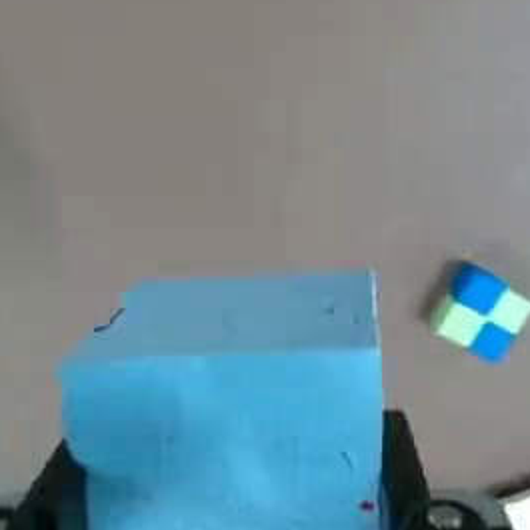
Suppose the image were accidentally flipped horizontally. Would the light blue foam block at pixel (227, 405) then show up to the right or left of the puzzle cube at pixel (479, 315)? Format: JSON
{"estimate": "right"}
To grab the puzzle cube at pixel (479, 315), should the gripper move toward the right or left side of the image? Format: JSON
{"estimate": "right"}
